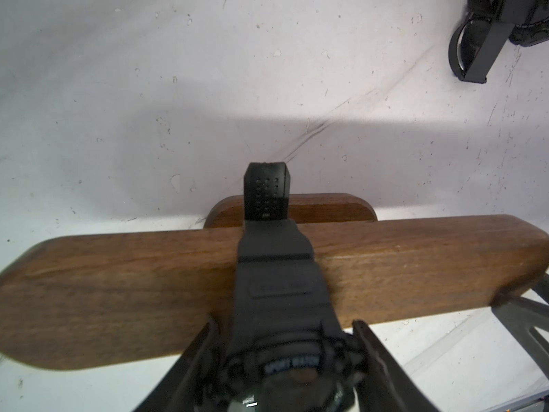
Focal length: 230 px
> The point at (544, 204) is how far from the camera? No need to be exact.
22 centimeters
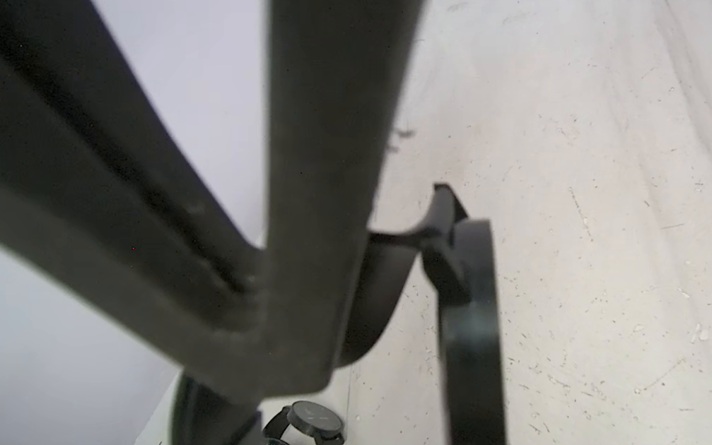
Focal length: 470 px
> The point at (321, 437) is how far from the camera? No need to be exact.
34 centimeters
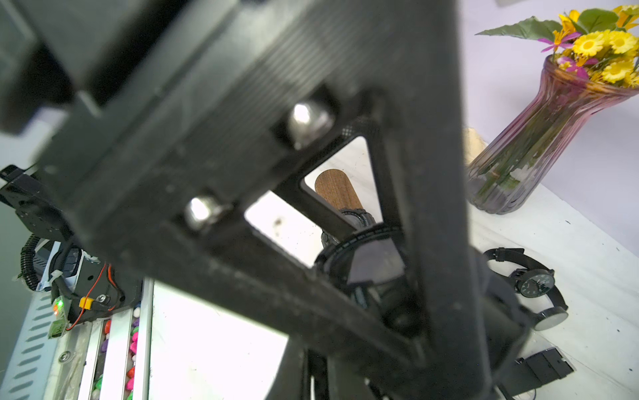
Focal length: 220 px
> The point at (203, 326) is how far from the camera? No need to be exact.
27 centimeters
